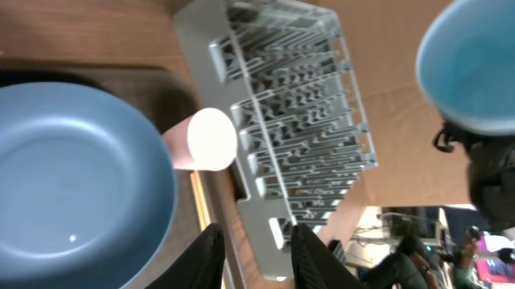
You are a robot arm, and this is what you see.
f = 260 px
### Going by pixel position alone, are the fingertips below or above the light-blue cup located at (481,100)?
below

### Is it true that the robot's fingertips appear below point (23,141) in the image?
yes

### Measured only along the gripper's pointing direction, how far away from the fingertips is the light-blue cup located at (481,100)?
148 mm

